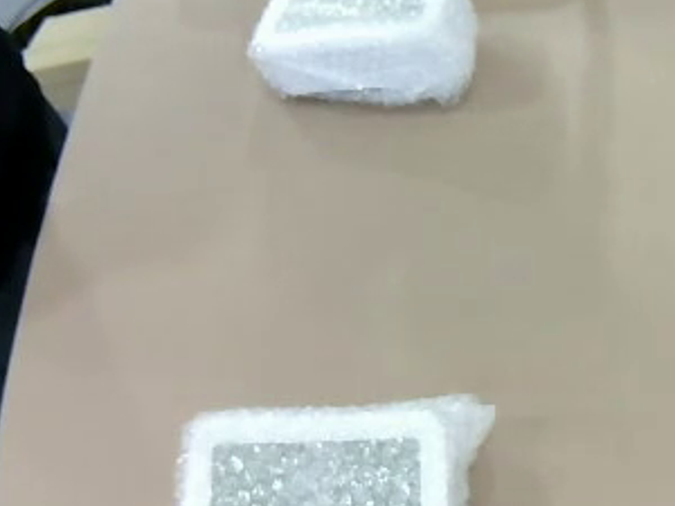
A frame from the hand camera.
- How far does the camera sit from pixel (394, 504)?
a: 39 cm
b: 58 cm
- a
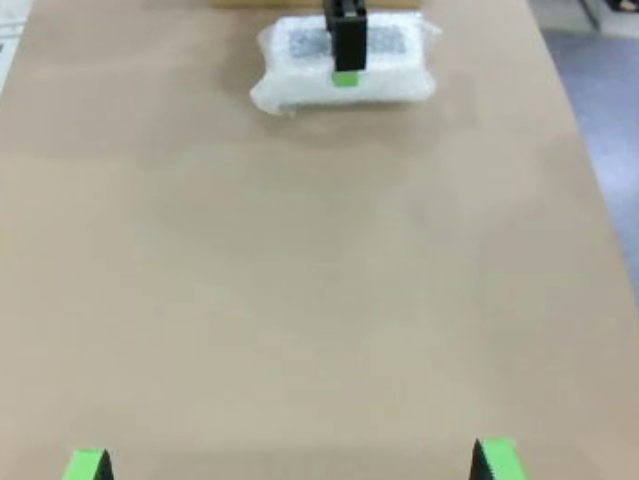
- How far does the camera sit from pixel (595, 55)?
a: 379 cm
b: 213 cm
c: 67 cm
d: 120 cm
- b
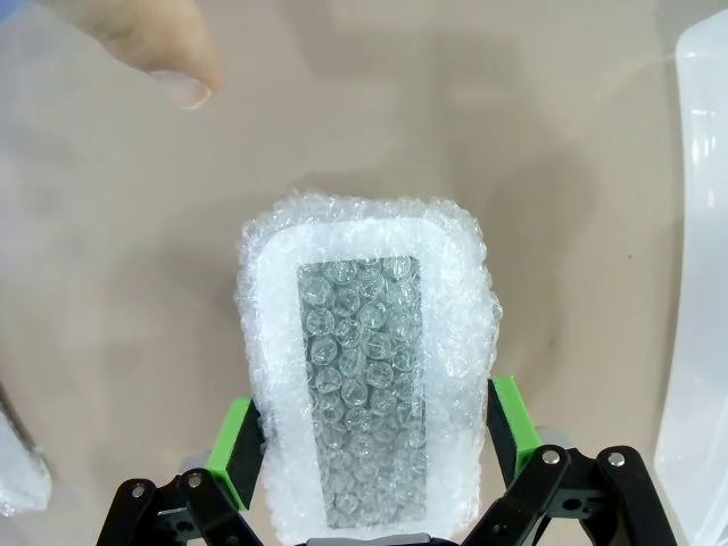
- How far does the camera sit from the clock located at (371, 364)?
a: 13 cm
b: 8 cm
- a
